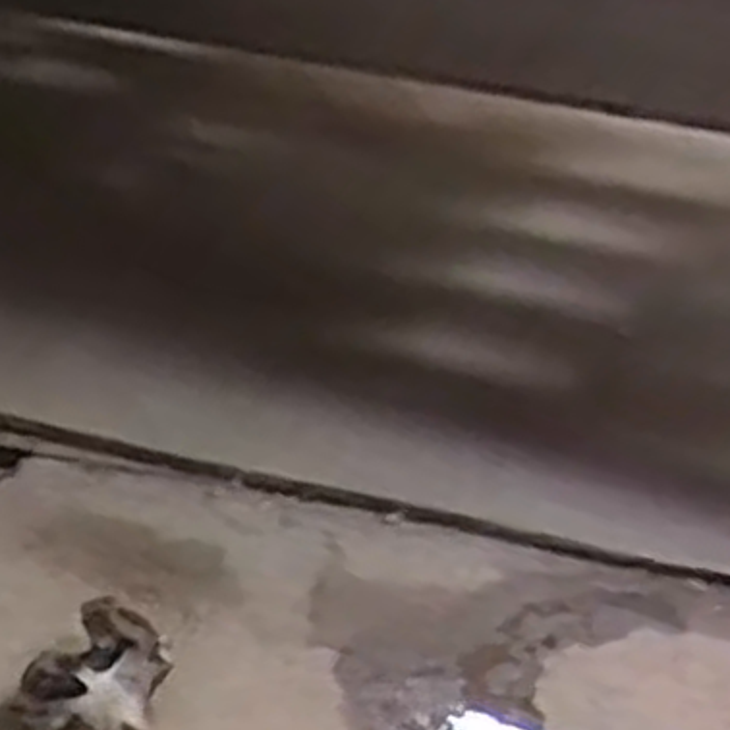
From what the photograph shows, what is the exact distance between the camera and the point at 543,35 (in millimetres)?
940

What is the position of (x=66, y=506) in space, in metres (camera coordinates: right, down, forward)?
(-0.224, 0.107, 1.037)

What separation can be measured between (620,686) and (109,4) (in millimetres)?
740

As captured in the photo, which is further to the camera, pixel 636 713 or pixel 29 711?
pixel 636 713

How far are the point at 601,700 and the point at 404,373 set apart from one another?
0.326m

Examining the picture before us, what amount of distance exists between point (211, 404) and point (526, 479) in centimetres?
26.3

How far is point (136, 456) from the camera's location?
3.504 ft

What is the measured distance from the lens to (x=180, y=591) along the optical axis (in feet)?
3.182

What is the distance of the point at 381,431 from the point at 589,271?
29.7 centimetres

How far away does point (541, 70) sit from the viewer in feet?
3.184

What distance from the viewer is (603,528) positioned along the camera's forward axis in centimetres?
106.1

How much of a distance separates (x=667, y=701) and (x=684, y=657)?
4.3 centimetres

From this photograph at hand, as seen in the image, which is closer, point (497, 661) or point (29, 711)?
point (29, 711)

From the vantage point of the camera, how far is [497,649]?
3.169 feet

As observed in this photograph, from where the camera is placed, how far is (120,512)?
1.031 metres

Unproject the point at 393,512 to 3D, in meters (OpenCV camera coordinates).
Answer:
(0.020, 0.111, 1.059)

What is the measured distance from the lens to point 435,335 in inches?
47.09

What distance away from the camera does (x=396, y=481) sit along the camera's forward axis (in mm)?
1072

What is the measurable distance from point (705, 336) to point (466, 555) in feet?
1.077

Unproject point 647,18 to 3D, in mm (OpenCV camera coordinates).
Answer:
(176, -217, 927)
